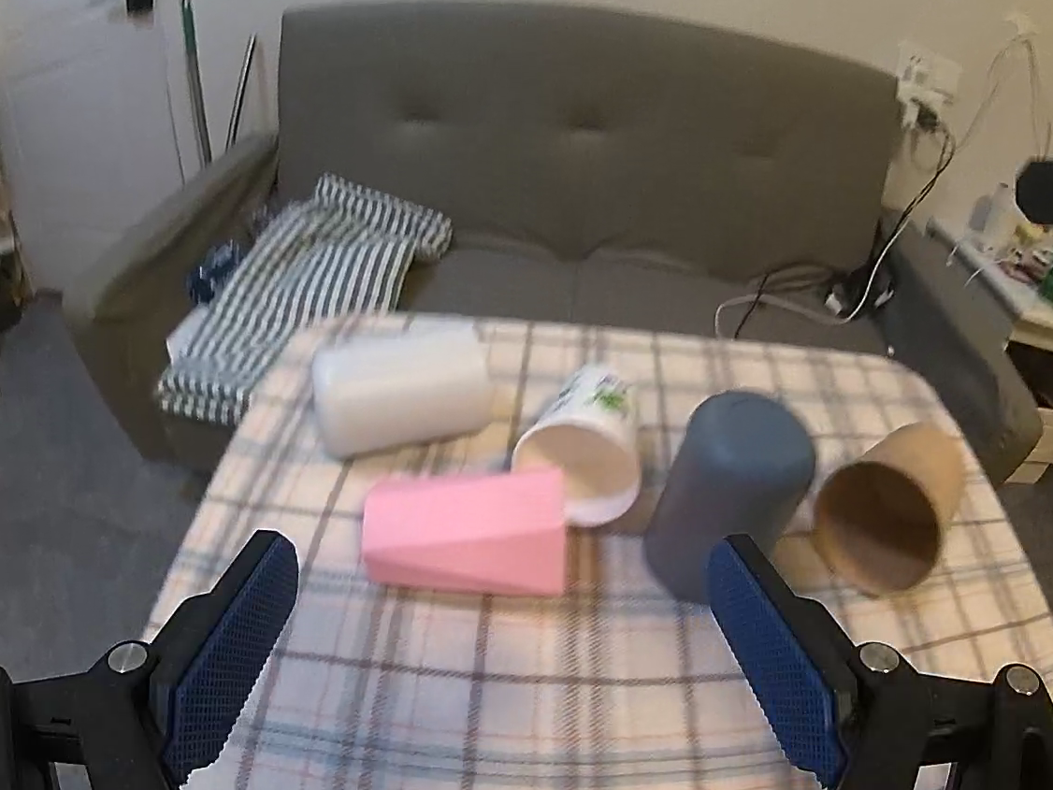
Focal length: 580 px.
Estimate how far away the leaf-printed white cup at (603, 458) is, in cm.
31.6
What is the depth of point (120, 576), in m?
0.788
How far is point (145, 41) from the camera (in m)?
0.966
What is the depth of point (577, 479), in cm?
31.8
